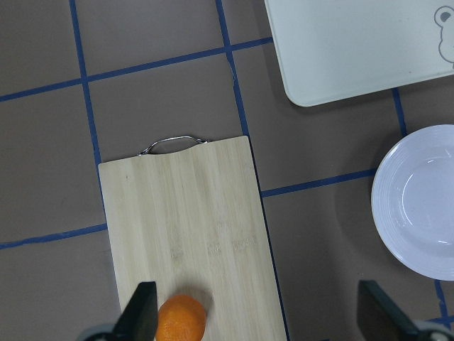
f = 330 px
Report fingertip-to-plate at (413, 181) range. In millimetres, please. Leave out the unit. -> 429
